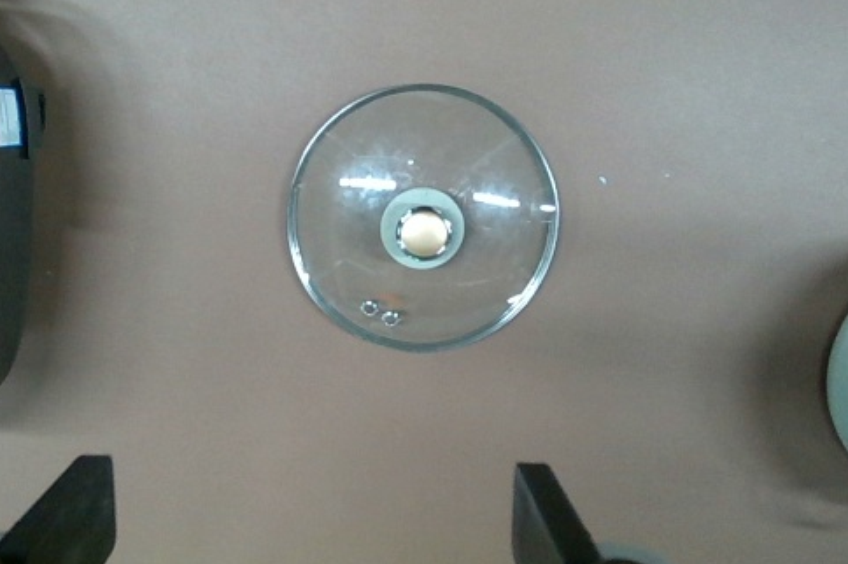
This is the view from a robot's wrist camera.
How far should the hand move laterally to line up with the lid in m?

0.063 m to the right.

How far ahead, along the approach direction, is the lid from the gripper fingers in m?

0.399 m.

